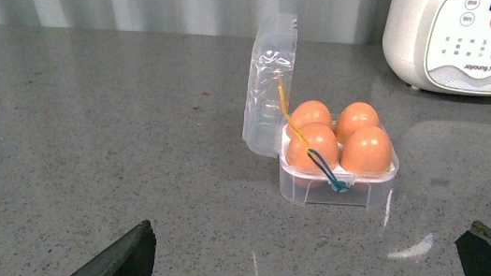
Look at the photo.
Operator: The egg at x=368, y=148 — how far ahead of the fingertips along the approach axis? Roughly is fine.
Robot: For the fingertips to be even with the egg at x=368, y=148, the arm must advance 19cm.
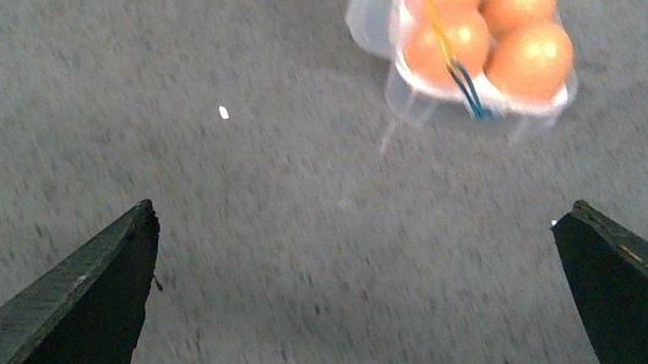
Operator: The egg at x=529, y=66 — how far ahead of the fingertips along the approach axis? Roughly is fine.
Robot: For the fingertips to be even with the egg at x=529, y=66, the arm must advance 15cm.
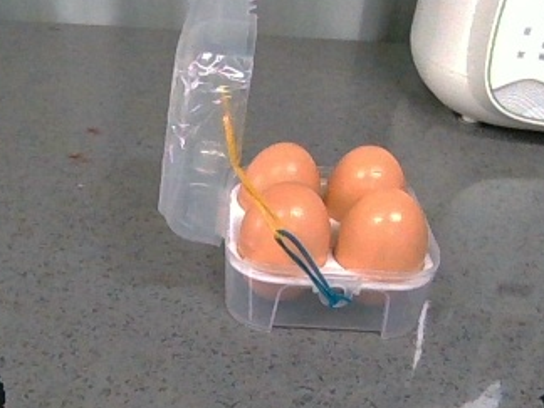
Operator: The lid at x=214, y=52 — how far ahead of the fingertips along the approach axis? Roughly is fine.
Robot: For the fingertips to be even with the lid at x=214, y=52, the arm must advance 18cm.
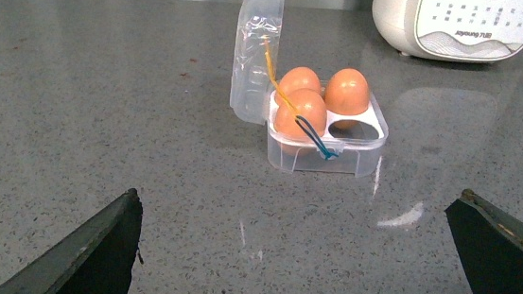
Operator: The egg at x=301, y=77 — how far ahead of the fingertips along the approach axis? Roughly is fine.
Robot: For the fingertips to be even with the egg at x=301, y=77, the arm must advance 24cm.
